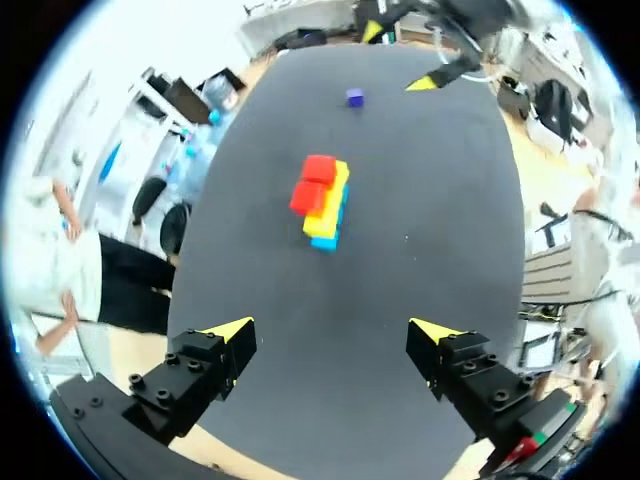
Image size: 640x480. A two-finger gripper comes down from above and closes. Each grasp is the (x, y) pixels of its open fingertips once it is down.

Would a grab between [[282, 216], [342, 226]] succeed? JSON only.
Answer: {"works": true}

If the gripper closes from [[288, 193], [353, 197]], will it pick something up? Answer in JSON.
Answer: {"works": true}

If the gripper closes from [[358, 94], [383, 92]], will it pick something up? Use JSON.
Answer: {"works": false, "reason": "finger_hits_object"}

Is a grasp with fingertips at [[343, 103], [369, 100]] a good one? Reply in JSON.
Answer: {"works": true}

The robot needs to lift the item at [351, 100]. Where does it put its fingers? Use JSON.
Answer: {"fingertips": [[344, 103], [367, 99]]}

